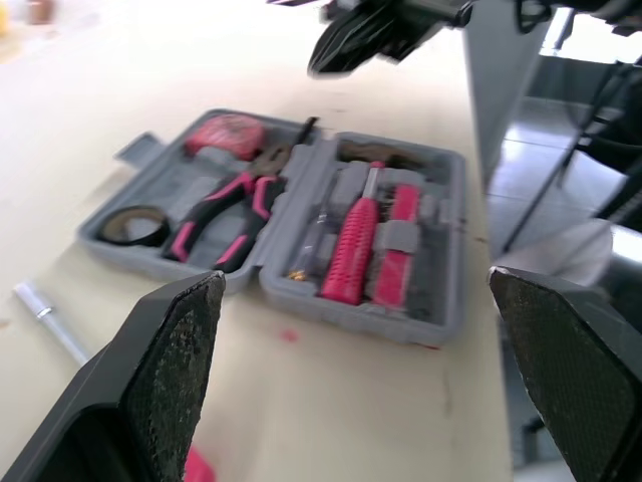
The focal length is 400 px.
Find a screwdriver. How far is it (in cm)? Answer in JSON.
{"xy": [346, 273], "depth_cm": 23.4}
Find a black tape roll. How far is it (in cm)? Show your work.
Pixel: (112, 231)
Edge pixels: (100, 226), (170, 226)
Size in the image = 170 - 100 = 70 px
Real size: about 4.5 cm
Depth = focal length * real size / size in the image = 400 * 4.5 / 70 = 25.7 cm
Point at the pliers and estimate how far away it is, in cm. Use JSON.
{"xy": [257, 185], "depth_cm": 29.6}
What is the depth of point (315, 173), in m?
0.307
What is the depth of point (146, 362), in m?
0.060
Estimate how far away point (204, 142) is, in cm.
33.7
